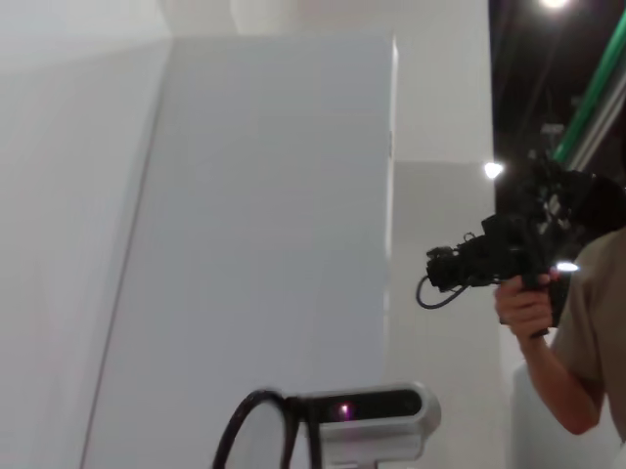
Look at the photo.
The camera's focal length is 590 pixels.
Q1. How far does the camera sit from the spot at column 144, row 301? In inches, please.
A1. 33.0

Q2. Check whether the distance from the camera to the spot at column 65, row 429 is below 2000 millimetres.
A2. yes

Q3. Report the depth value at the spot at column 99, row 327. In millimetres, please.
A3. 803

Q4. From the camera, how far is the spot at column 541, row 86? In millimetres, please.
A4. 4036

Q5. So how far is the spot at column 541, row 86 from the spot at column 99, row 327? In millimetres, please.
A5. 3895

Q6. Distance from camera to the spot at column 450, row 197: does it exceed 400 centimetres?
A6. no

